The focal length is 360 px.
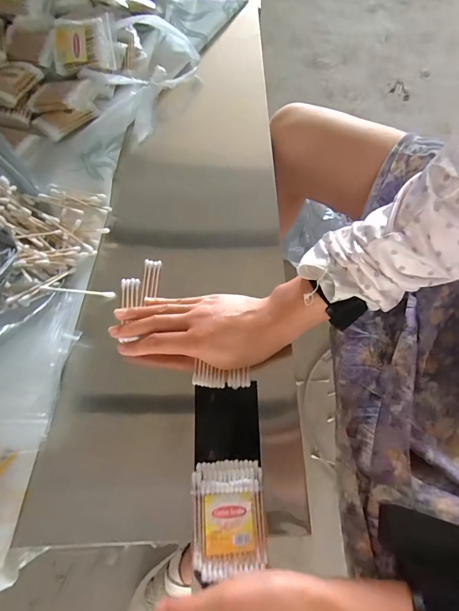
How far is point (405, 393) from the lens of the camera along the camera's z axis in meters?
0.343

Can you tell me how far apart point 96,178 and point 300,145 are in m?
0.266

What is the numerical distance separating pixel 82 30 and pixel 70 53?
3.2 cm

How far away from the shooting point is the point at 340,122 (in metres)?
0.481

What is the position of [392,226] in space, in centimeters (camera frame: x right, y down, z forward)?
(12.6, -6.1, 27.9)

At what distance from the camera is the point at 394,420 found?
329 mm

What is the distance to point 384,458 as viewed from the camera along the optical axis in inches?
12.36

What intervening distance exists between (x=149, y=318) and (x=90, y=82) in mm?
366

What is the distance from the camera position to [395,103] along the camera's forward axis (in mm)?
1317

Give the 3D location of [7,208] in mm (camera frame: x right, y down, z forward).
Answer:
(-242, -105, 400)

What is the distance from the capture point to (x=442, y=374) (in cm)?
39.8

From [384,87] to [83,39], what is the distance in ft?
3.980

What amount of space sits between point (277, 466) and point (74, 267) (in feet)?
1.824

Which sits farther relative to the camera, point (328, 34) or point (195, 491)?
point (328, 34)

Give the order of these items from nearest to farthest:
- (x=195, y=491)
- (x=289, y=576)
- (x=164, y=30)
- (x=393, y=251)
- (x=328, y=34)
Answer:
(x=289, y=576) → (x=393, y=251) → (x=195, y=491) → (x=164, y=30) → (x=328, y=34)

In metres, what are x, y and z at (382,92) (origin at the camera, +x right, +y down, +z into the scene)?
(0.557, -0.777, 1.324)

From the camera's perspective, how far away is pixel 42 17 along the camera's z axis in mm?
492

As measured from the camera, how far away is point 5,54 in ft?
1.619

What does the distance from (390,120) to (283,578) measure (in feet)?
4.882

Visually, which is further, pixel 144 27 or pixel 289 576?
pixel 144 27

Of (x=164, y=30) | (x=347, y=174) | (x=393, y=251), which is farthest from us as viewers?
(x=164, y=30)

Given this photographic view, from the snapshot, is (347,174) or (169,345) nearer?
(169,345)

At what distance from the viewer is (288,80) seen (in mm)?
1246
